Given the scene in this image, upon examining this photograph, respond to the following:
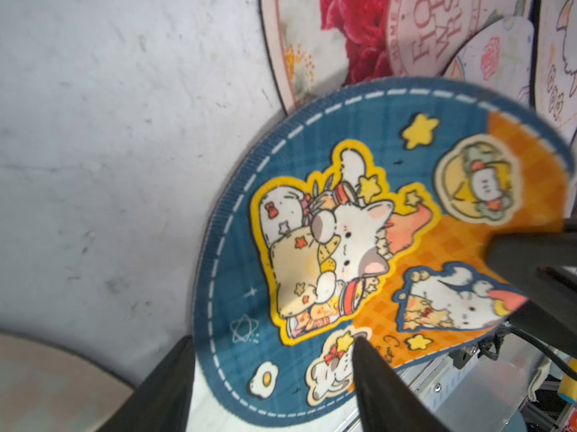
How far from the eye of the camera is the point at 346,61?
0.095 m

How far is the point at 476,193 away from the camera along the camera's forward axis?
10.2 cm

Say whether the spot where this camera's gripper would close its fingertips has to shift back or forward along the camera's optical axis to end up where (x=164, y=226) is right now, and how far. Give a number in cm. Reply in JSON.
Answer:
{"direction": "back", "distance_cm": 1.8}

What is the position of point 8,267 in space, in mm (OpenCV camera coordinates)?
(-73, 13, 60)

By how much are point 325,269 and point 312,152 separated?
2.06 inches

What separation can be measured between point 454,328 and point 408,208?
7.1 centimetres

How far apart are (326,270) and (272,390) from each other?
64 mm

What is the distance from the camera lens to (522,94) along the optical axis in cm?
17.6

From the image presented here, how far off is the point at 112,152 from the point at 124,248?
2.7 centimetres

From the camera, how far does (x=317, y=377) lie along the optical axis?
0.139 m

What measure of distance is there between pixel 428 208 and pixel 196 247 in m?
0.100

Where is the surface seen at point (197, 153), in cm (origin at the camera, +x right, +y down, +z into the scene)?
(-2.9, -1.9, 7.6)

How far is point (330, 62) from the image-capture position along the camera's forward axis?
0.091 metres

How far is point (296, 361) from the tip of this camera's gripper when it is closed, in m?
0.037

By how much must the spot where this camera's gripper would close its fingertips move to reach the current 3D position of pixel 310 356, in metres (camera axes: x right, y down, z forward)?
(0.016, 0.020, 0.034)

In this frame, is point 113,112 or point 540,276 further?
point 540,276

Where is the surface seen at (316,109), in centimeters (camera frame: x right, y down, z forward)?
(1.0, -3.5, 8.5)

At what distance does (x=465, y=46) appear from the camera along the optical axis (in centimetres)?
12.8

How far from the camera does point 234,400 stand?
0.112 m

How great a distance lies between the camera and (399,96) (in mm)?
88

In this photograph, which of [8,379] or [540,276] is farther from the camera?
[540,276]

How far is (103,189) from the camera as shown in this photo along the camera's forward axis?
6.6cm

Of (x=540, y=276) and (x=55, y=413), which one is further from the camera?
(x=540, y=276)

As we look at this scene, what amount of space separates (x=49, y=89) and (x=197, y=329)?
8.2 centimetres

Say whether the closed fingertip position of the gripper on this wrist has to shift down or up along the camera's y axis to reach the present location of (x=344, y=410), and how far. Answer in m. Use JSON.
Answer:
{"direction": "down", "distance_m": 0.077}
